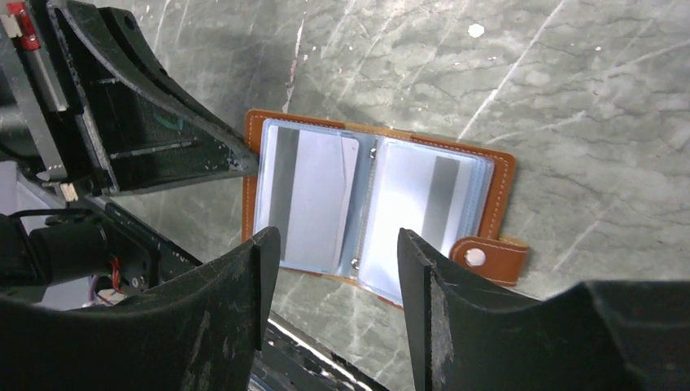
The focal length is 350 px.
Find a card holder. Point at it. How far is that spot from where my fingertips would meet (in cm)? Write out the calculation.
Where the fingertips would meet: at (337, 238), depth ~ 14.9 cm
Card holder: at (353, 182), depth ~ 21.3 cm
Forward = object depth - fingertip depth = 21.3 - 14.9 = 6.4 cm
Right of the fingertips ~ 0.7 cm
Down from the fingertips ~ -2.5 cm
Distance = sqrt(forward**2 + right**2 + down**2) = sqrt(6.4**2 + 0.7**2 + (-2.5)**2) = 6.9 cm
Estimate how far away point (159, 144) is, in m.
0.203
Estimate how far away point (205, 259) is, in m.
0.326
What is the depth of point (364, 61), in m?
0.216
